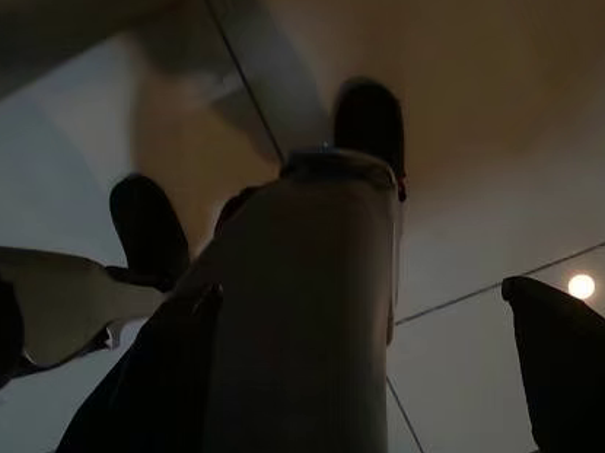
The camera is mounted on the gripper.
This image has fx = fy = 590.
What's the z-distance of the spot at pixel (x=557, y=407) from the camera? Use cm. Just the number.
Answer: 9.1
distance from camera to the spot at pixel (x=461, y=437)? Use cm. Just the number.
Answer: 66.0
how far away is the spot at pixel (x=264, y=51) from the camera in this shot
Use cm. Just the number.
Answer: 56.5
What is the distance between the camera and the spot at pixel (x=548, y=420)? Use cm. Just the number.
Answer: 9.3
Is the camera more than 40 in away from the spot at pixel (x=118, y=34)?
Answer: Nope.
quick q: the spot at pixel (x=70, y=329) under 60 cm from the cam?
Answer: Yep.
